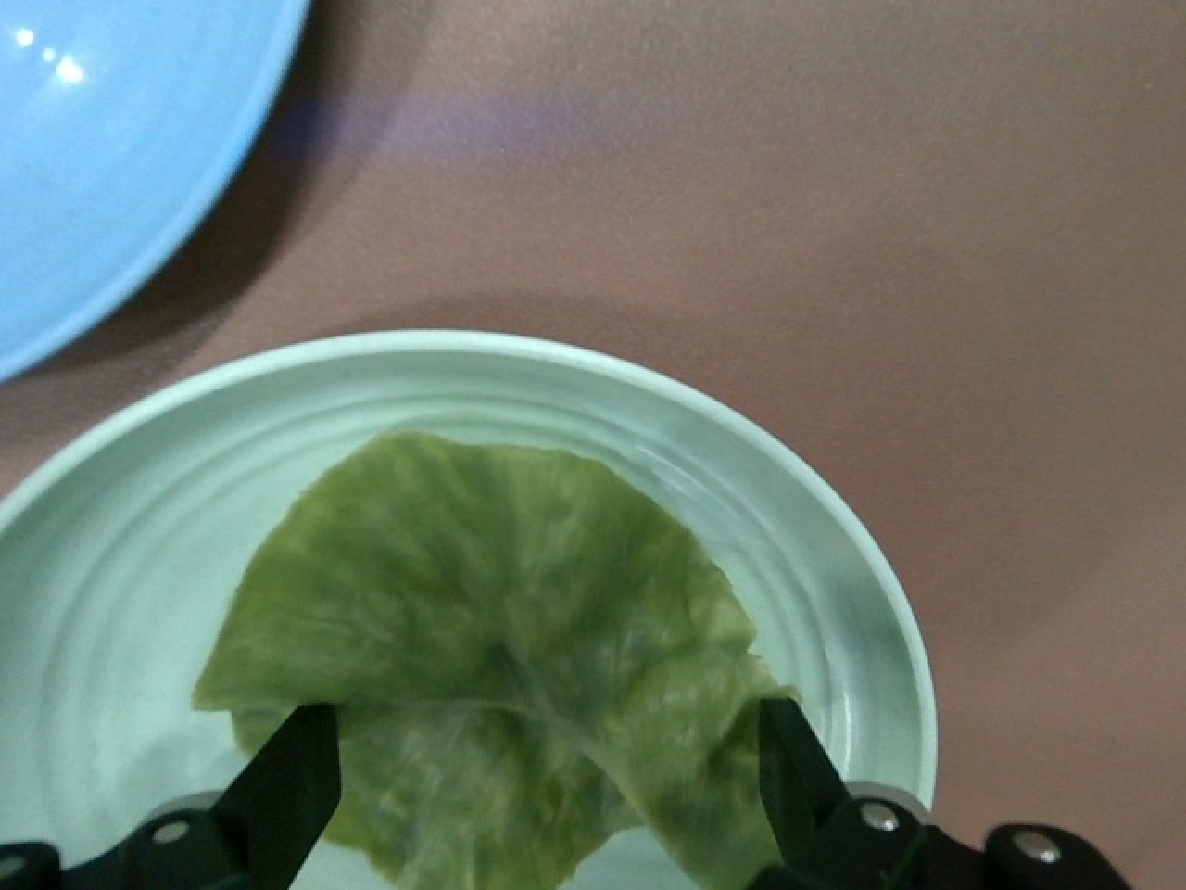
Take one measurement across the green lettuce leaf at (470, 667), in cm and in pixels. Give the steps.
True span ≈ 10.3 cm
Edges: (216, 641), (759, 697)
Span in the image = sqrt((759 - 216)^2 + (697 - 641)^2) = 546 px
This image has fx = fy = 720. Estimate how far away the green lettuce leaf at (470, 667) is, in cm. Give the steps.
Depth = focal length * true span / span in the image = 720 * 10.3 / 546 = 13.6 cm
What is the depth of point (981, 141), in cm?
13.8
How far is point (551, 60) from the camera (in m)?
0.127
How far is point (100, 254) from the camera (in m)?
0.108
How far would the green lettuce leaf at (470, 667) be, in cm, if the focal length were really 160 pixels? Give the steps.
Depth = focal length * true span / span in the image = 160 * 10.3 / 546 = 3.0 cm
